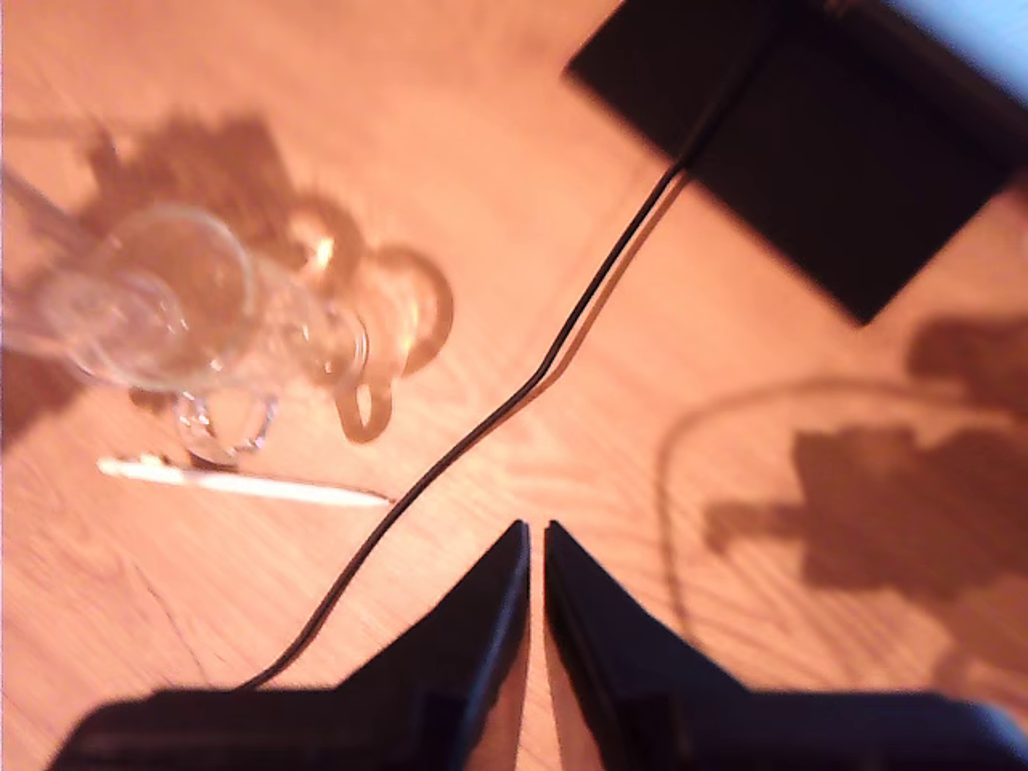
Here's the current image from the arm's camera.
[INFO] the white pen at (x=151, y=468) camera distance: 36.4 cm.
